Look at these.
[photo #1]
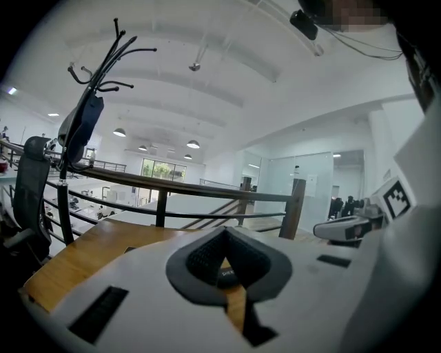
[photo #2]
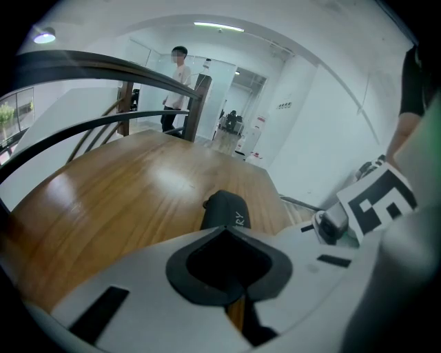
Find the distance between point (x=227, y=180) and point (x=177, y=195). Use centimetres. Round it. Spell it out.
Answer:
Fifteen centimetres
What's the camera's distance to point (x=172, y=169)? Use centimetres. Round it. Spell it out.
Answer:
Twenty-five centimetres
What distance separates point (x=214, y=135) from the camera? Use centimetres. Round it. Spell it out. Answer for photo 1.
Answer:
Five hundred forty-eight centimetres
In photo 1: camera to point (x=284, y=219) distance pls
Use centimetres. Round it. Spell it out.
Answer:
One hundred twenty-seven centimetres
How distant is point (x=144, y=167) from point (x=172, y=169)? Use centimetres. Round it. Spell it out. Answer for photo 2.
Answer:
Seven centimetres
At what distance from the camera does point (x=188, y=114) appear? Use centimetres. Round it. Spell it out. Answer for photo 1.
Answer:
Four hundred five centimetres
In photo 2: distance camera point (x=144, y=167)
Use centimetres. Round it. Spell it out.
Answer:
Twenty-two centimetres
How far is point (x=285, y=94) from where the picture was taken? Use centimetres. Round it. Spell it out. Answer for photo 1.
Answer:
One hundred sixty-four centimetres
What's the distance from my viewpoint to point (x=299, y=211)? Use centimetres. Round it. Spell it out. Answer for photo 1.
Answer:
One hundred thirty-five centimetres
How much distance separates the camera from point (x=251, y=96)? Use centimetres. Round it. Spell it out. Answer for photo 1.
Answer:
Two hundred seventy-nine centimetres
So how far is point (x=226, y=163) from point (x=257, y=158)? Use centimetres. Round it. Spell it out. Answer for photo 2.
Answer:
One hundred fifty-five centimetres
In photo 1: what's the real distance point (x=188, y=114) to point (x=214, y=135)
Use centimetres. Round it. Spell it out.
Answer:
One hundred eighty-four centimetres
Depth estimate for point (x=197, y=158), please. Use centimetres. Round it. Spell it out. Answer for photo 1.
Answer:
Six hundred thirty centimetres
